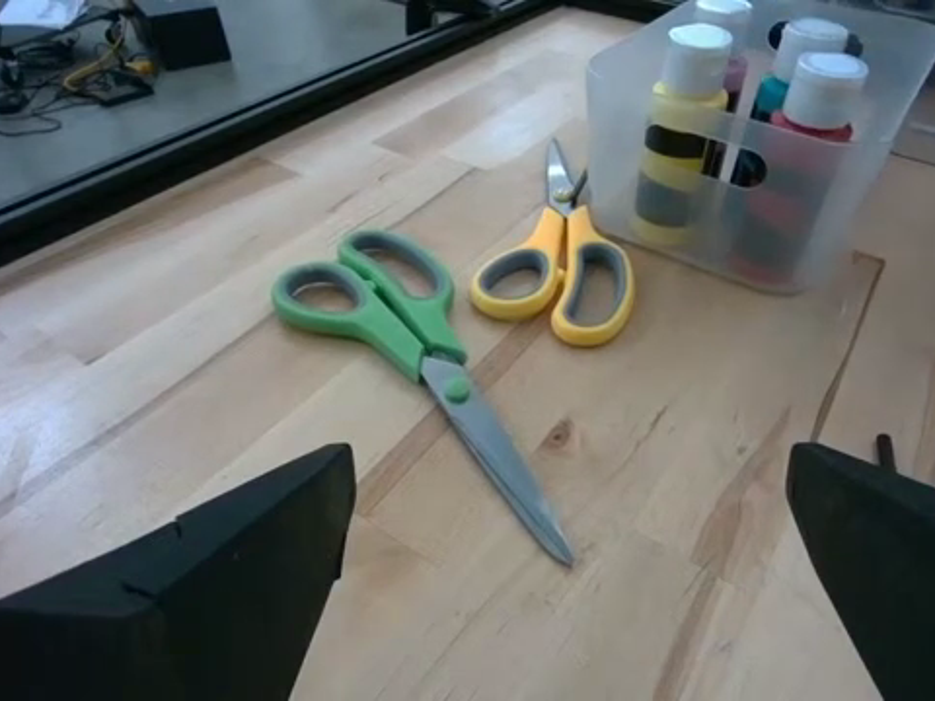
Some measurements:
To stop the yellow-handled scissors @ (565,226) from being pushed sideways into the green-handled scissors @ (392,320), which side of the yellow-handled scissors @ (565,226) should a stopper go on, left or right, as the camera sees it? Left.
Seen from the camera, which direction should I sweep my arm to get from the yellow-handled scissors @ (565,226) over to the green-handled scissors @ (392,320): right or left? Left.
